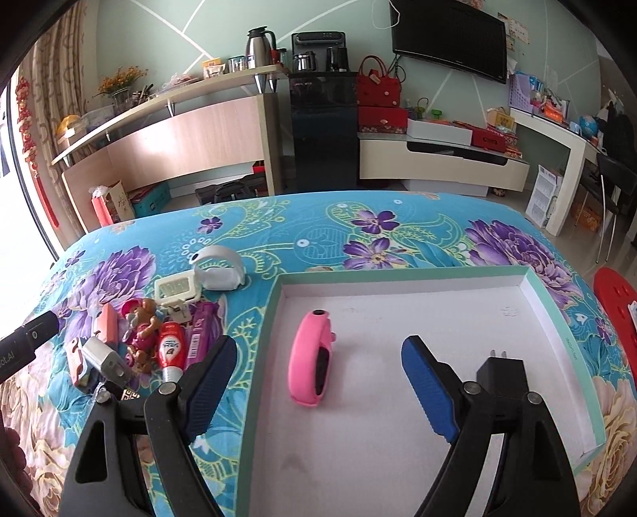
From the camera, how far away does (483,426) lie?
0.158 ft

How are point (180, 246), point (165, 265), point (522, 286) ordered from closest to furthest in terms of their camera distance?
point (522, 286) < point (165, 265) < point (180, 246)

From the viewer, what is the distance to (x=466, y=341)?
185 millimetres

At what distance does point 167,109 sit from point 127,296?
5.176 ft

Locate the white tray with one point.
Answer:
(573,350)

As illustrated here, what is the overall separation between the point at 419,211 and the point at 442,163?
114.2 cm

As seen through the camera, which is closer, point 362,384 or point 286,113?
point 362,384

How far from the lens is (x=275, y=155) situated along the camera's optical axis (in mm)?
1036

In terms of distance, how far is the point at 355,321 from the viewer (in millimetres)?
215

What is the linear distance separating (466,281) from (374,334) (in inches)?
4.64

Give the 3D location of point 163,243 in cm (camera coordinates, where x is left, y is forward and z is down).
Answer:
(24.4, 33.0, -4.8)

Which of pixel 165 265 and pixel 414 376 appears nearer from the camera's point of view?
pixel 414 376

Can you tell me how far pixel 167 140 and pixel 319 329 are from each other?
1.57 metres

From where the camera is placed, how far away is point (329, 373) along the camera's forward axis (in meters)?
0.18

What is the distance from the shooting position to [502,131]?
1166mm

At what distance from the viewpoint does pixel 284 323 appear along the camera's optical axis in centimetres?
21.8

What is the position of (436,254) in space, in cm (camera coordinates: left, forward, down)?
(-14.7, 27.7, -2.3)

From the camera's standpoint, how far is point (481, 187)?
4.317 ft
